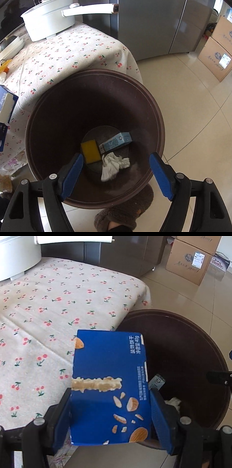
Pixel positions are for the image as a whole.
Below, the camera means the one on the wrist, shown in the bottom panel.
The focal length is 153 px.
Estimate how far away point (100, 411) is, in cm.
10.0
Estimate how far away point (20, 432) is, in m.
0.07
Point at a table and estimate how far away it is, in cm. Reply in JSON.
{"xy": [43, 301], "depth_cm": 24.8}
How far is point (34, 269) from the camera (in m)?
0.34
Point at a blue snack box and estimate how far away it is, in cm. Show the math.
Location: (108, 386)
Endpoints: (71, 387), (147, 387)
Span in the image = 147 - 71 = 76 px
True span ≈ 5.6 cm
Distance = focal length * true span / span in the image = 153 * 5.6 / 76 = 11.3 cm
